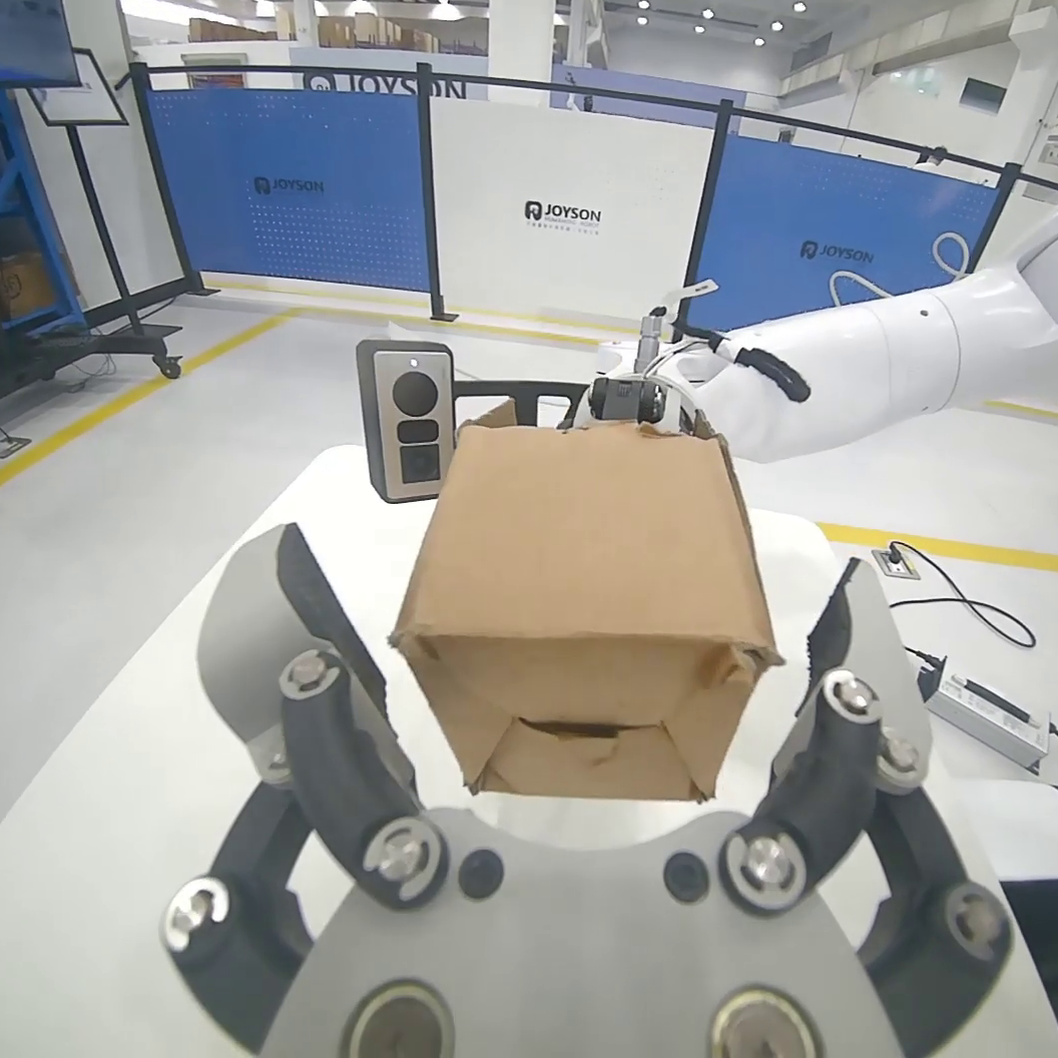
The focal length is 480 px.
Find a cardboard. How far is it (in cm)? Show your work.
Pixel: (586, 637)
Endpoints: (407, 592), (769, 615)
Apparent size = √((769 - 407)² + (615 - 592)²) = 363 px
True size ≈ 7.0 cm
Distance = focal length × true size / apparent size = 480 × 7.0 / 363 = 9.3 cm
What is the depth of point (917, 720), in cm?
8.0
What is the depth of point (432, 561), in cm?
9.6
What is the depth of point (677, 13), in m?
4.515
